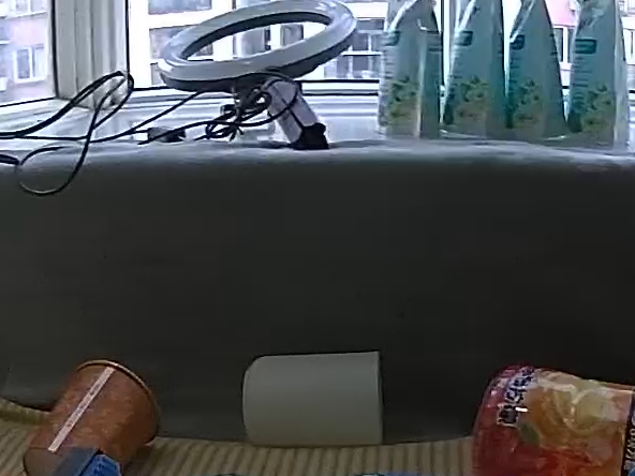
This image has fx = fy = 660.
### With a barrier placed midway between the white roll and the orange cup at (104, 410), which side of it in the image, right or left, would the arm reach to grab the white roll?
right

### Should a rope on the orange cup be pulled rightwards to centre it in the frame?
yes

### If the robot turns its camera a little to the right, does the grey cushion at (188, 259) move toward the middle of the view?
no

